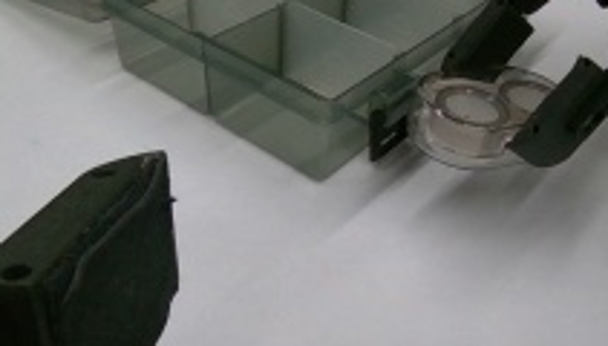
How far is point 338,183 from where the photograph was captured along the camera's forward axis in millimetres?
258

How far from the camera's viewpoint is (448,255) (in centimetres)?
23.0

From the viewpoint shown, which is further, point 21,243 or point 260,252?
point 260,252

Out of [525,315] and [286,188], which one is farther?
[286,188]

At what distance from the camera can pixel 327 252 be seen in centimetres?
22.9

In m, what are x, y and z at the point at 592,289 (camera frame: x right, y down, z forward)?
(0.106, 0.043, 0.219)

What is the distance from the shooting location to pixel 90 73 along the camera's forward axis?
0.310m

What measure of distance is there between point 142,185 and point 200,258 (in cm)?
13.8

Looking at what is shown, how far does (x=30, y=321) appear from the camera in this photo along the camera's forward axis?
69 mm

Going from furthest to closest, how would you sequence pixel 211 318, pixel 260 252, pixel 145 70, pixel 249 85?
pixel 145 70
pixel 249 85
pixel 260 252
pixel 211 318

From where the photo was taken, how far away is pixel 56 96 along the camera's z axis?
0.294 metres

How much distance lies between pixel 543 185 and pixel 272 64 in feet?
0.443

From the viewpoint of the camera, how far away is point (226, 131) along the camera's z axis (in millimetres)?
280

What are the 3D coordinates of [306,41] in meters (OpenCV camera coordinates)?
(0.002, -0.059, 0.284)

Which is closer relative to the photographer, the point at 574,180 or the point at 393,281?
the point at 393,281

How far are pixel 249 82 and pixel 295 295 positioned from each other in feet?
0.282

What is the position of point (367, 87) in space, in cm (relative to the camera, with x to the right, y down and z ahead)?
(2.5, -3.3, 24.4)

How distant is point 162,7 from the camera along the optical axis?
0.315 m

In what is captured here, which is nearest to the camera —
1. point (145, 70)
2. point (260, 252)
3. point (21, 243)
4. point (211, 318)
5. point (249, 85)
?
point (21, 243)

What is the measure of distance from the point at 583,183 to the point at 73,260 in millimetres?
244

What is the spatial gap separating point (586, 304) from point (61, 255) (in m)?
0.195

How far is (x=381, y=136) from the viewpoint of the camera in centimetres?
25.6

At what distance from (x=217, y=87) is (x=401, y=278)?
0.113 metres
